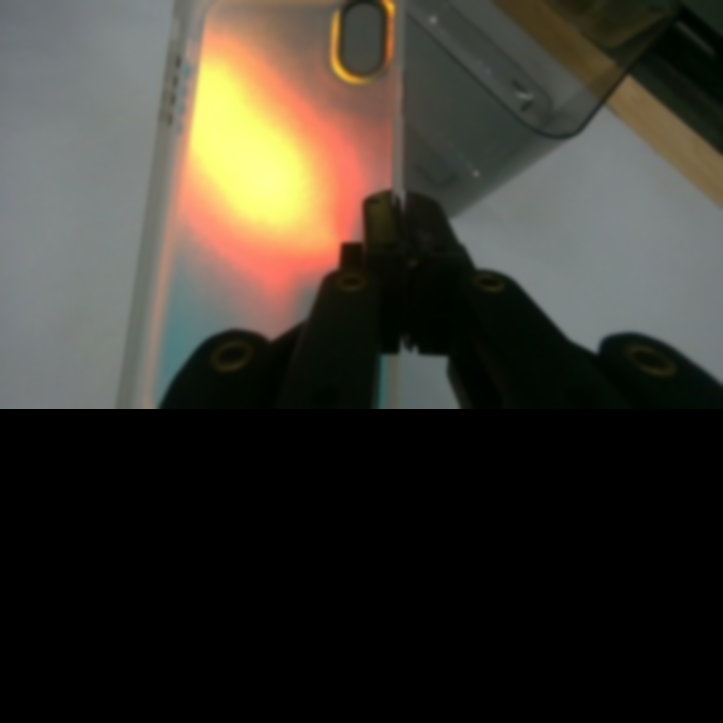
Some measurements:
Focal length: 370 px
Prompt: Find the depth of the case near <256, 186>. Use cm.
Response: Approx. 9.6 cm.

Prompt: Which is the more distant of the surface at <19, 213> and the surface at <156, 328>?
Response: The surface at <19, 213>.

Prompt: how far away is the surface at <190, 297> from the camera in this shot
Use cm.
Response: Approx. 9.0 cm.

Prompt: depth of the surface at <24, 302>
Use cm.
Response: Approx. 16.3 cm.

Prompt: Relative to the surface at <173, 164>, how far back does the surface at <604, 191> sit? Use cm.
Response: Approx. 18.3 cm.

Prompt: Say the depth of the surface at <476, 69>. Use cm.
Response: Approx. 29.2 cm.

